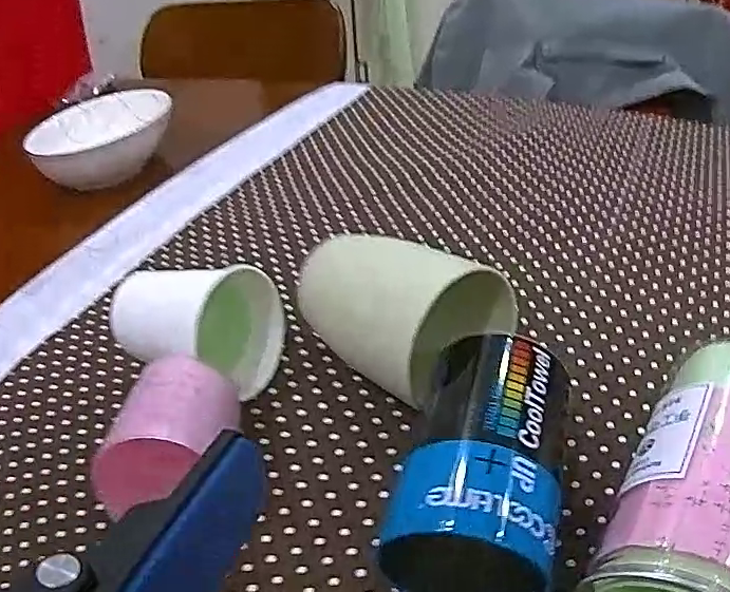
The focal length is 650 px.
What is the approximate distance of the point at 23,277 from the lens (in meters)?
0.496

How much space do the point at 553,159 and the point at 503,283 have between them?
0.285 m

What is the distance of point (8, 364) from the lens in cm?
40.4

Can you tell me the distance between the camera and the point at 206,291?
330 mm

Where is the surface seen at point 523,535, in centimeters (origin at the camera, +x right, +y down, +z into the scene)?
(5.0, 8.3, 20.8)

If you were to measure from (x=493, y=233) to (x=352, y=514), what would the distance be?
0.830 ft

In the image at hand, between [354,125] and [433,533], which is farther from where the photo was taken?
[354,125]

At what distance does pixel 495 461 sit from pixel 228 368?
0.584ft

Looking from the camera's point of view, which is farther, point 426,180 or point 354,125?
point 354,125

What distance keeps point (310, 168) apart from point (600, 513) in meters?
0.423

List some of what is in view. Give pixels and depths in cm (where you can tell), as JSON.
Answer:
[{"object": "pink labelled jar", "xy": [691, 502], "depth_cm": 19.4}, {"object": "white bowl", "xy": [99, 137]}, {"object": "brown dotted tablecloth", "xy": [629, 220], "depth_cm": 46.3}]

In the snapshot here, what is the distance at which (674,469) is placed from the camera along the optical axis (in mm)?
208

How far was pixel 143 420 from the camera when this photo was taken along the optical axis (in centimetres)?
27.0

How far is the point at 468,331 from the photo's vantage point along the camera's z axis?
309 millimetres

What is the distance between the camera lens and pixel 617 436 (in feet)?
0.993

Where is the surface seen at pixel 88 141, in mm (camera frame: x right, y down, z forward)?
(-320, -163, 677)

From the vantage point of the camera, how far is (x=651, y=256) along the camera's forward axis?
422 millimetres

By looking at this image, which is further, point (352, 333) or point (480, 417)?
point (352, 333)
